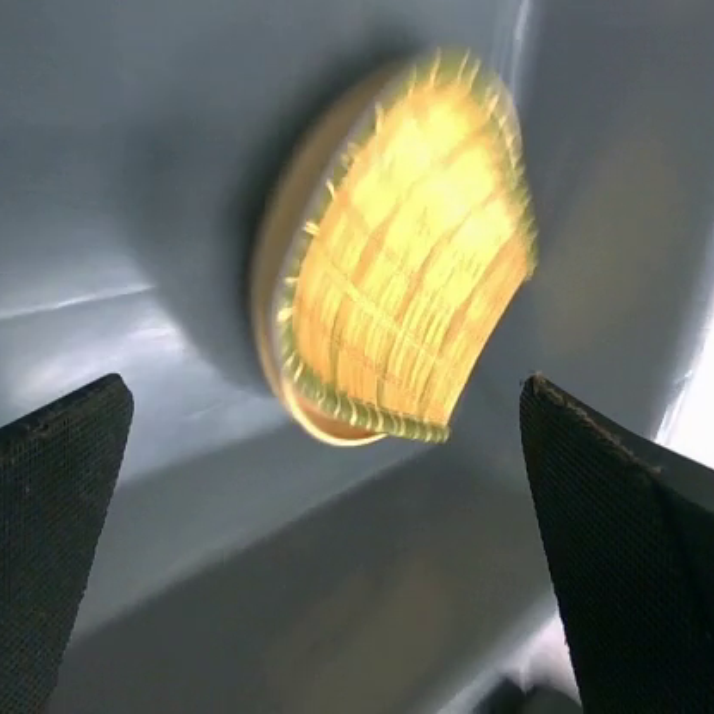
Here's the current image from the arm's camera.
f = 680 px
fingertips to the tray at pixel <403, 258> along approach axis ... 6.3 inches
the tray at pixel <403, 258> L/R ... right
